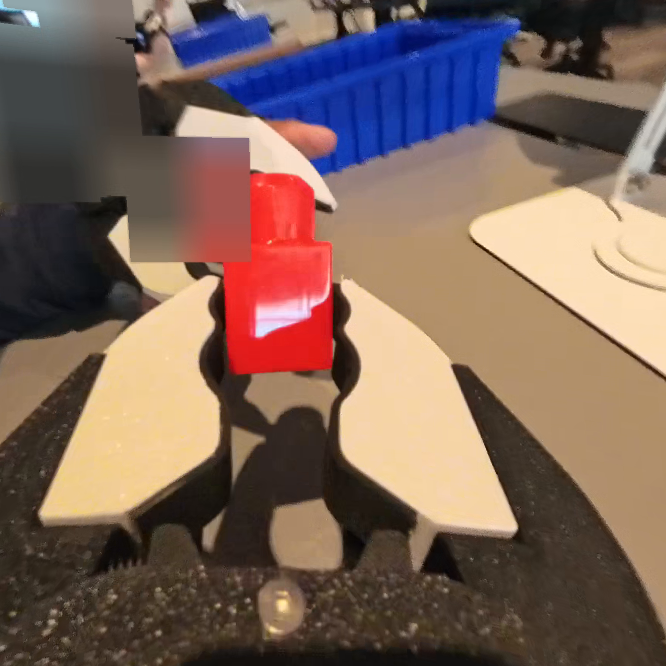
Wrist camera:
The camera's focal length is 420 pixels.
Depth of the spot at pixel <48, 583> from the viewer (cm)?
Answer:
5.2 cm.
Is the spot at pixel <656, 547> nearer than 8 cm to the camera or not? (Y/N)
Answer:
N.
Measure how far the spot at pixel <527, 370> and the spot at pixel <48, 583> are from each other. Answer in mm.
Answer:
247 mm.
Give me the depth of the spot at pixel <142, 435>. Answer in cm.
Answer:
7.2 cm.
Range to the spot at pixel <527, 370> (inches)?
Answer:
10.0 in.
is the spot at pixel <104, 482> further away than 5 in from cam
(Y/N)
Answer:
N.
